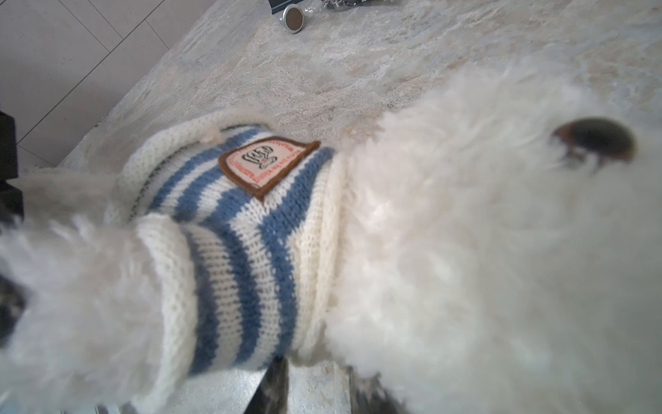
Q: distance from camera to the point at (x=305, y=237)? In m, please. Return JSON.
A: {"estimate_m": 0.078}
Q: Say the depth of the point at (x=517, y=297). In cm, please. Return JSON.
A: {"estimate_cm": 6.1}
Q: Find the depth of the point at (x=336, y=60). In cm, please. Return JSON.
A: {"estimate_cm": 31.0}
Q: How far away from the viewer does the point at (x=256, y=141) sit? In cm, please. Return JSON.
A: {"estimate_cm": 10.8}
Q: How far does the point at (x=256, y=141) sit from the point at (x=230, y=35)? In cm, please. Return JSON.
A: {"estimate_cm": 44.5}
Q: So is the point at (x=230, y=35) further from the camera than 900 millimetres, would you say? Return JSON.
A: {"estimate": false}
